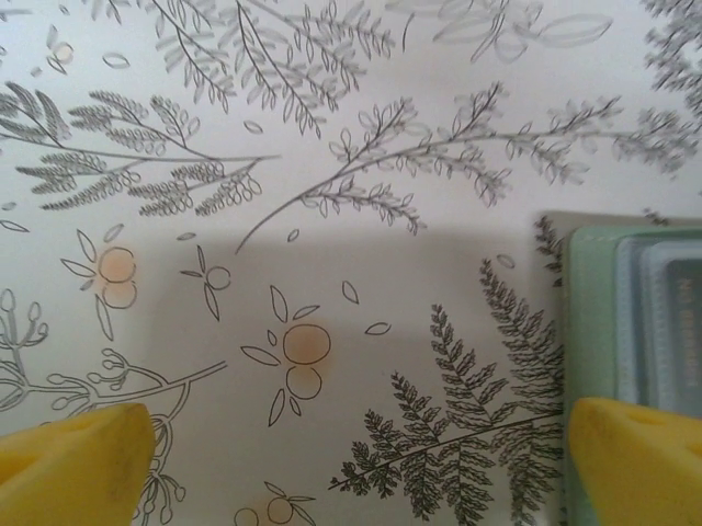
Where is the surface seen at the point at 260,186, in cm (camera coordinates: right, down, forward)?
(-2.7, -2.2, 12.0)

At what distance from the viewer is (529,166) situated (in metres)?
0.118

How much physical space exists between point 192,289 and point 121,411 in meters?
0.040

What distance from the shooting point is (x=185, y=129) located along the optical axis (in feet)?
0.404

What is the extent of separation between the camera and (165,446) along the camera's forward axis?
0.113 metres

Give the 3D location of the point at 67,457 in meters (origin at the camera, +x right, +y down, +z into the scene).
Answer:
(-0.046, 0.031, 0.068)

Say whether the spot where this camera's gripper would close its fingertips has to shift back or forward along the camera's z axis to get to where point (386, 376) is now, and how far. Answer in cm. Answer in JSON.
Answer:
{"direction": "forward", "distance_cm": 2.0}

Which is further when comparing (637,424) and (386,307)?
(386,307)

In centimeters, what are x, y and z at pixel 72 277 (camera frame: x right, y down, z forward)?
(-8.0, 0.4, 12.0)

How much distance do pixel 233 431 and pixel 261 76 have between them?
0.329 feet

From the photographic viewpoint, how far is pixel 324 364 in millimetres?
114

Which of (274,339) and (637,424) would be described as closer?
(637,424)

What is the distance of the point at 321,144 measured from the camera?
12.1 cm

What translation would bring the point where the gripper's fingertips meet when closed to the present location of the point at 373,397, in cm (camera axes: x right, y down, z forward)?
(0.3, 0.1, 1.9)

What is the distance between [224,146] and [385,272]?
5.9cm

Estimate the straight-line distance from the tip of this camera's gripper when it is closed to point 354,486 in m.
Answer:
0.029

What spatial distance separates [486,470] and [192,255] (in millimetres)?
97

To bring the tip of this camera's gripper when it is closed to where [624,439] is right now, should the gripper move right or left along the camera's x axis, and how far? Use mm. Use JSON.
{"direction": "right", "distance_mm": 46}

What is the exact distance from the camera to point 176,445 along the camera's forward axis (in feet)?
0.372

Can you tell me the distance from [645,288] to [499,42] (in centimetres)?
7.8

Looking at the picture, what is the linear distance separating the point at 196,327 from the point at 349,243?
0.156 feet

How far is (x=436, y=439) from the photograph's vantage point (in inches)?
4.37

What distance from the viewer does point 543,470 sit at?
0.358 ft

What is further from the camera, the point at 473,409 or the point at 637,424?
the point at 473,409

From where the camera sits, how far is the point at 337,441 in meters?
0.112
